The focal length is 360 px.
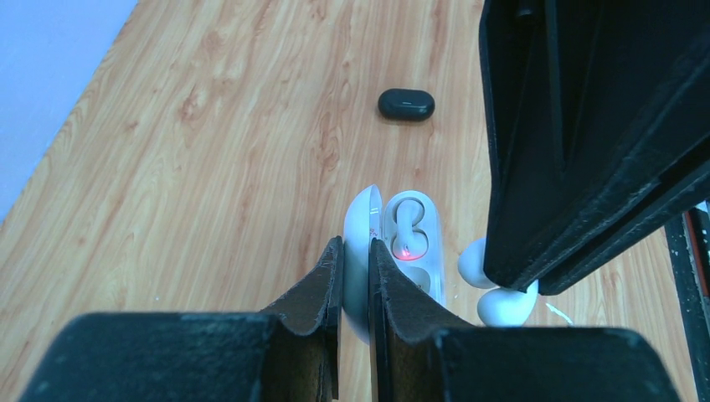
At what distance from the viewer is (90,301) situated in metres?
0.356

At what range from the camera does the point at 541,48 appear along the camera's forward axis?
0.093 metres

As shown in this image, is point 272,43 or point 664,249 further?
point 272,43

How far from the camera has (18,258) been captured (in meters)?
0.376

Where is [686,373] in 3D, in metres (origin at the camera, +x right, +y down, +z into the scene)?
(0.289, 0.150, 0.319)

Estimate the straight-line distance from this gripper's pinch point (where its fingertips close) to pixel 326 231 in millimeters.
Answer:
235

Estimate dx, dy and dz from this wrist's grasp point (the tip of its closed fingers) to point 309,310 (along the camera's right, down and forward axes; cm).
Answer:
(-1.0, 0.6, -7.1)

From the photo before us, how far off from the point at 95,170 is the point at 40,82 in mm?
118

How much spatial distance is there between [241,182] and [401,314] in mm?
364

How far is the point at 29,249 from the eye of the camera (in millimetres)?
379

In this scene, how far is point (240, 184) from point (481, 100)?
30.7 cm

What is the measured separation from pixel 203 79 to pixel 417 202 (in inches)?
16.65

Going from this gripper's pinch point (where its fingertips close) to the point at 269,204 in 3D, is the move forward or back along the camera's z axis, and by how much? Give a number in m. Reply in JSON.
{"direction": "forward", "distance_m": 0.246}

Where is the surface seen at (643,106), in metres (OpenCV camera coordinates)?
(0.049, -0.017, 0.062)

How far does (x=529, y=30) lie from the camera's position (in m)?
0.097

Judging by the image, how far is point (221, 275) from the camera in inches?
14.35

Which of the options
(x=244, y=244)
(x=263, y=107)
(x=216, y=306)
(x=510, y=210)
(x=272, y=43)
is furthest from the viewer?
(x=272, y=43)

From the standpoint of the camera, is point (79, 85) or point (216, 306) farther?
point (79, 85)

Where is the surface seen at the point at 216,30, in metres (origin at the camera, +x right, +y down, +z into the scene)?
(-0.206, -0.247, 0.510)

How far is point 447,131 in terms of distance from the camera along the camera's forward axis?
43.0 centimetres

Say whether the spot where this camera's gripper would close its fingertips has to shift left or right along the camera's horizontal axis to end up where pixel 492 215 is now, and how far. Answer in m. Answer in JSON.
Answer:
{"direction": "right", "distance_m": 0.039}

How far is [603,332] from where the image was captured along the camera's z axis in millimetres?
35

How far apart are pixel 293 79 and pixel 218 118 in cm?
10.6

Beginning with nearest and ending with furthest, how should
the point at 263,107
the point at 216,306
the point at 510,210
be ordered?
1. the point at 510,210
2. the point at 216,306
3. the point at 263,107

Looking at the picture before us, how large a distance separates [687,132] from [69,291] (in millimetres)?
471

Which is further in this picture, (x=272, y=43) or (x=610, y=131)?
(x=272, y=43)

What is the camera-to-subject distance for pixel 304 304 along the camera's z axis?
0.083 metres
